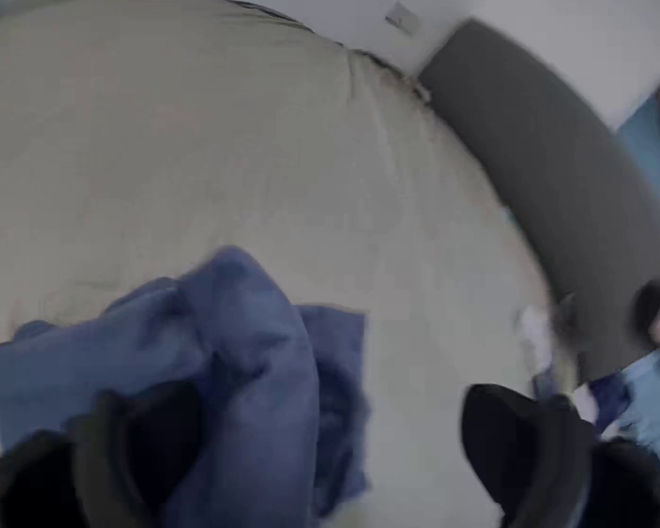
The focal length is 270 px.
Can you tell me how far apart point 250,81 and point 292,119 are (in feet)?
0.310

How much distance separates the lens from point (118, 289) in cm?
14.4

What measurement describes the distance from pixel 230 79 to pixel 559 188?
955mm

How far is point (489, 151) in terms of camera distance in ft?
2.797

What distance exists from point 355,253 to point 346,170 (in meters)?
0.147

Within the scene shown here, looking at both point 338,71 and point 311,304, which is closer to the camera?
point 311,304

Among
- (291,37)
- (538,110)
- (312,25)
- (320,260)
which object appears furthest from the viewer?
(312,25)

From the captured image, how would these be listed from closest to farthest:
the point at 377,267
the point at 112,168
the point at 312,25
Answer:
the point at 112,168 → the point at 377,267 → the point at 312,25

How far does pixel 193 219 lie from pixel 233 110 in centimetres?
17.6

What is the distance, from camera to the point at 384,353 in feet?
0.890

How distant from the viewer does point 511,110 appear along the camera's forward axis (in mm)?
769

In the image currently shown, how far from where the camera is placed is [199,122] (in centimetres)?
24.7

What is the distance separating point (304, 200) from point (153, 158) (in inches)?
6.60

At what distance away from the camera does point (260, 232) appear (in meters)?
0.244

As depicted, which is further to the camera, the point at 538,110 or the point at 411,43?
the point at 411,43

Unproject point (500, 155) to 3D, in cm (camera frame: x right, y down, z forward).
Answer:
(63.0, -40.2, 81.8)

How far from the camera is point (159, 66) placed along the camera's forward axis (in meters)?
0.237

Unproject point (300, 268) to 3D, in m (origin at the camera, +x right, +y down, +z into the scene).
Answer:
(-0.029, 0.004, 0.256)

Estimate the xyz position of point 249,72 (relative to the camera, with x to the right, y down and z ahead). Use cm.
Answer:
(-13.1, -30.8, 35.2)

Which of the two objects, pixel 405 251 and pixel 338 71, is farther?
pixel 338 71

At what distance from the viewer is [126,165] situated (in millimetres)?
176

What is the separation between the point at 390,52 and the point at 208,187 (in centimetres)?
126.1

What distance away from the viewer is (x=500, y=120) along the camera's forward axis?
810 millimetres
